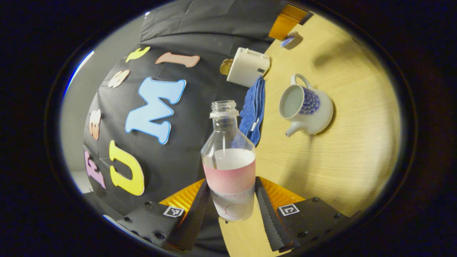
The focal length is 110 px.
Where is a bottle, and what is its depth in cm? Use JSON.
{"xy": [229, 149], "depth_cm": 10.4}
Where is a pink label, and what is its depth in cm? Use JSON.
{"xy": [230, 181], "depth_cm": 10.1}
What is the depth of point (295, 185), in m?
0.17
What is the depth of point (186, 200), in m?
0.09
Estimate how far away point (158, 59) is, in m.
0.52
